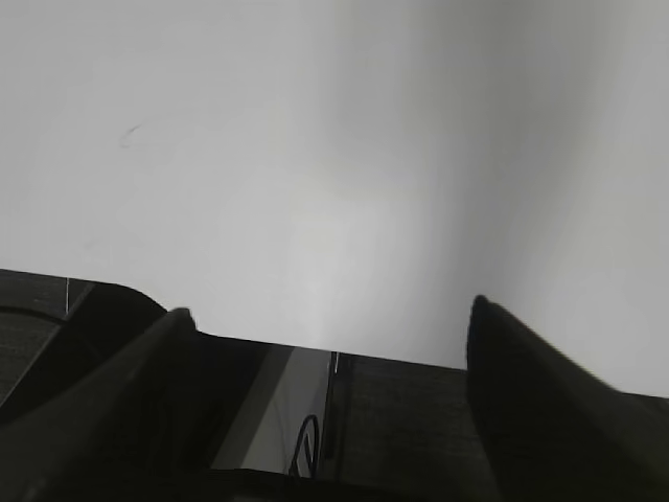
**Estimate the distance between the camera and pixel x=154, y=54.**
29.3cm

**For this image, determine the depth of pixel x=204, y=192.**
30.5cm

**What depth does the camera see pixel x=515, y=284 at?**
29.8cm

**depth of pixel x=649, y=118**
27.5cm

